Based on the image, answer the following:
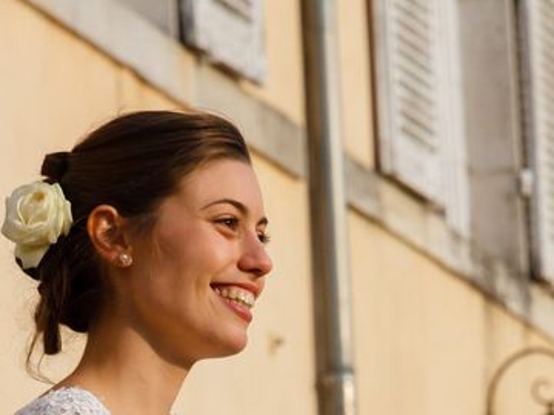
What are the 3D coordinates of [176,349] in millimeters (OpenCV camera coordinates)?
(-136, 191, 5243)

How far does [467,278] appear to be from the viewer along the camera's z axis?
15.0 meters

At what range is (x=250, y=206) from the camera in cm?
527

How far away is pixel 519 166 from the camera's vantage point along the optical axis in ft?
53.2

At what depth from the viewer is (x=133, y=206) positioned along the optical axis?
5.29 m

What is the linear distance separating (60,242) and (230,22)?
6.78m

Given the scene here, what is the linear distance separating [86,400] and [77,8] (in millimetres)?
5713

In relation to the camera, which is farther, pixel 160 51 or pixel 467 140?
pixel 467 140

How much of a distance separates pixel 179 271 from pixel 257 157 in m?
7.10

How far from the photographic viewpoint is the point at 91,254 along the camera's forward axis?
17.5 feet

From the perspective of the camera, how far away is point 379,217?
13705mm

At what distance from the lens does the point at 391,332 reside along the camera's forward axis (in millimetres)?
13842

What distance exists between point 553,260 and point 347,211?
3.26m

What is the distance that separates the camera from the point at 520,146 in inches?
641

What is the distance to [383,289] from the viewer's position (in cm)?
1377

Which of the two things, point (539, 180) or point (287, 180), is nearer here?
point (287, 180)

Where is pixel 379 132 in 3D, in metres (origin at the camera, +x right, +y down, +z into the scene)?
(0.37, -0.27, 14.16)

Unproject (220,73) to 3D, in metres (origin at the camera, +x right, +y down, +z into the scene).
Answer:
(-0.17, -0.42, 12.06)

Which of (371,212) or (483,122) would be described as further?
(483,122)

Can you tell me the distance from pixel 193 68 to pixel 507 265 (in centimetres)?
437

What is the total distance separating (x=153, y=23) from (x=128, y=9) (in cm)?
45

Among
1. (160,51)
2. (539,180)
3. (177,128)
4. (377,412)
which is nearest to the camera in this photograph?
(177,128)

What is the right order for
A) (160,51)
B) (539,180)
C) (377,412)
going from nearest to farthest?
(160,51), (377,412), (539,180)
